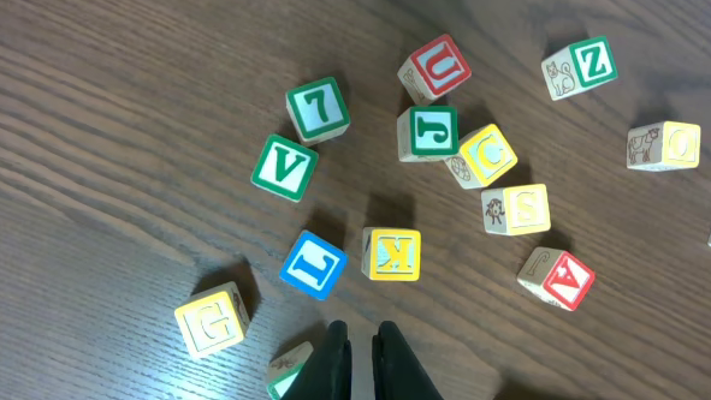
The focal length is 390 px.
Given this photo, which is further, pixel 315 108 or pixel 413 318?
pixel 413 318

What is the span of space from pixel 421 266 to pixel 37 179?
240 millimetres

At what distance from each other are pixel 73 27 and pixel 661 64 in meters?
0.407

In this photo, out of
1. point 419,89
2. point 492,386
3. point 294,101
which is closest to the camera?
point 294,101

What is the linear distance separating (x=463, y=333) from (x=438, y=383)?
3.8cm

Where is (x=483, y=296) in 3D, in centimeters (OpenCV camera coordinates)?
(8.9, 6.7, 26.9)

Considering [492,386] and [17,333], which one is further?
[492,386]

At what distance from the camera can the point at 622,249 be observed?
0.942 feet

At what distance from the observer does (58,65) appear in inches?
9.14

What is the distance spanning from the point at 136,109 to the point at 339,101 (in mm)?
125

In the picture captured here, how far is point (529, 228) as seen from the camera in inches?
9.60

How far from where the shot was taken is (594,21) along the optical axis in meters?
0.288

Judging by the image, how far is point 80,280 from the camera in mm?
231

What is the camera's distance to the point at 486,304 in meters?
0.270

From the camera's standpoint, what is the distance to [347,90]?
0.848ft

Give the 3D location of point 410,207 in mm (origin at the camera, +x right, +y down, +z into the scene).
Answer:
(37, 5, 263)

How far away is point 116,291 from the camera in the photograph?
0.766ft

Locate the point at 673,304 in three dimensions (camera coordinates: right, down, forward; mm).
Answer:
(243, 80, 293)

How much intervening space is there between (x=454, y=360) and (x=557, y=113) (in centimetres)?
19.1

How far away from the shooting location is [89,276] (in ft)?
0.759

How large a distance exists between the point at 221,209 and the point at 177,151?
44 millimetres

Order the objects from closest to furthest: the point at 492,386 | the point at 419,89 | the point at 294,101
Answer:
the point at 294,101, the point at 419,89, the point at 492,386
